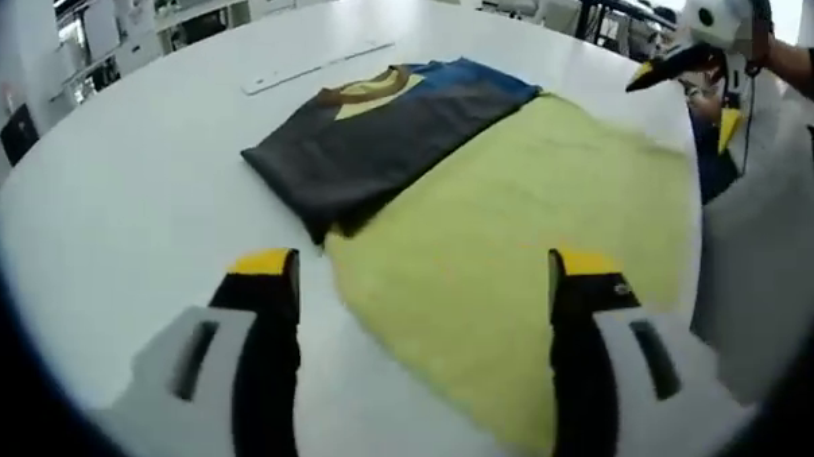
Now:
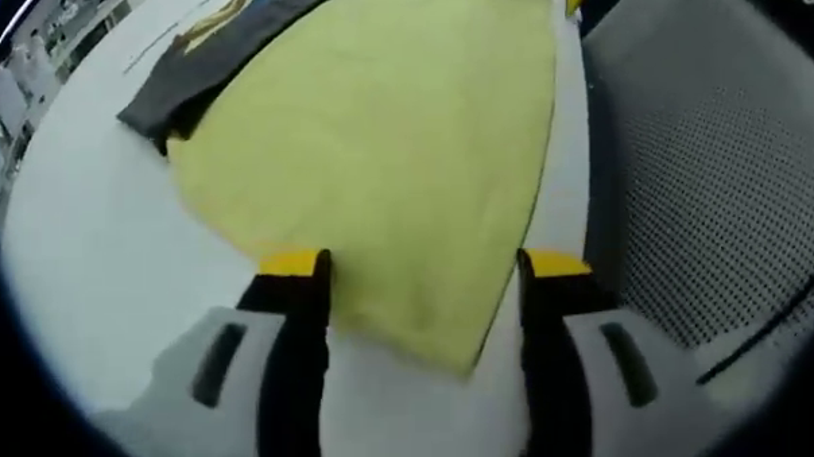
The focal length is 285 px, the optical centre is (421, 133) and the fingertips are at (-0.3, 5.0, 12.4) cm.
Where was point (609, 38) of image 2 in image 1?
[722, 219]
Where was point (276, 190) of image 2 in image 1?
[464, 334]
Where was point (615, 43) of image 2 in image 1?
[725, 224]
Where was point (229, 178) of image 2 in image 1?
[410, 307]
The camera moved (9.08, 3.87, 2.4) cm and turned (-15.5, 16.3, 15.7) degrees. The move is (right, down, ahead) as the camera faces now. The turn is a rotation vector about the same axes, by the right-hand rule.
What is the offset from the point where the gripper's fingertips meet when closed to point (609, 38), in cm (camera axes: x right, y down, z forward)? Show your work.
Match in image 1: (722, 219)
Lens distortion: too large to triangulate
Depth by eye ≈ 21.6 cm
Right of the camera ≈ 17.9 cm
Down from the camera ≈ -9.1 cm
From the fingertips = (right, down, depth) − fingertips = (17.9, -9.1, 21.6) − (-0.3, 5.0, 12.4) = (18.2, -14.1, 9.2) cm
Between the fingers? no
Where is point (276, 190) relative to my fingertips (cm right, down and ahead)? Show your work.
Match in image 1: (464, 334)
Lens distortion: too large to triangulate
Depth by eye ≈ 14.4 cm
Right of the camera ≈ -8.1 cm
Down from the camera ≈ 3.2 cm
From the fingertips = (right, down, depth) − fingertips = (-8.1, 3.2, 14.4) − (-0.3, 5.0, 12.4) = (-7.8, -1.8, 2.0) cm
Between the fingers? no
